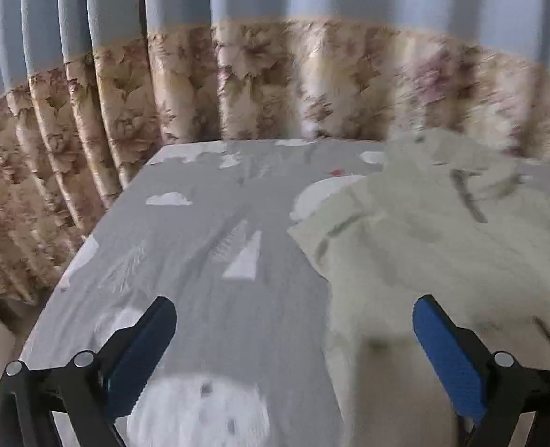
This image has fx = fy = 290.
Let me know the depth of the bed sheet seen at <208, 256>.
Looking through the camera, the bed sheet seen at <208, 256> is about 32.9 centimeters away.

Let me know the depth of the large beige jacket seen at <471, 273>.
Looking through the camera, the large beige jacket seen at <471, 273> is about 27.0 centimeters away.

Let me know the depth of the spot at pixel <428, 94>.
Looking through the camera, the spot at pixel <428, 94> is about 52.2 centimeters away.

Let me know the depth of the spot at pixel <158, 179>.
Looking through the camera, the spot at pixel <158, 179> is about 47.6 centimeters away.

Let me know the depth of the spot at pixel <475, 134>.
Looking through the camera, the spot at pixel <475, 134> is about 60.9 centimeters away.

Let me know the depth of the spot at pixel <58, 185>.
Looking through the camera, the spot at pixel <58, 185> is about 71.4 centimeters away.

